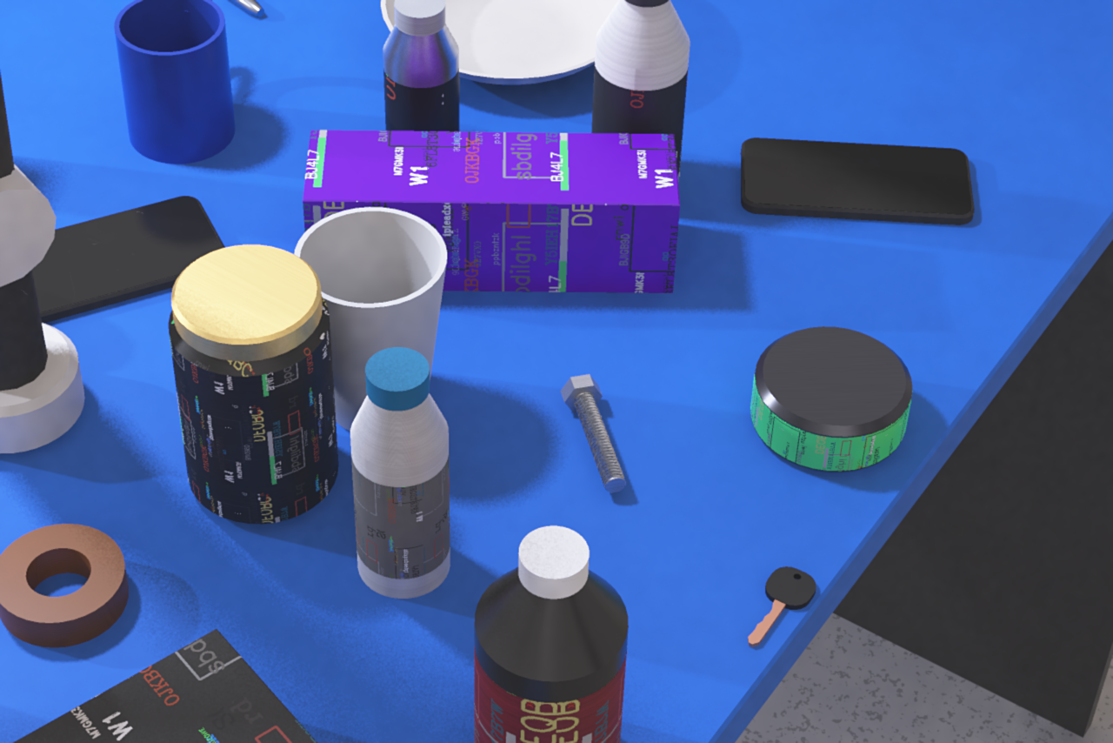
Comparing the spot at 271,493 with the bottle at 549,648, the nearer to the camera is the bottle at 549,648.
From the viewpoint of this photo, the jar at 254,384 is 108 cm away.
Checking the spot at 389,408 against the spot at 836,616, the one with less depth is the spot at 389,408.
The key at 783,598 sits 112 cm from the camera.
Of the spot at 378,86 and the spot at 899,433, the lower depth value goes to the spot at 899,433.
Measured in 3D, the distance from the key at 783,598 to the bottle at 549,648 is 21 cm.
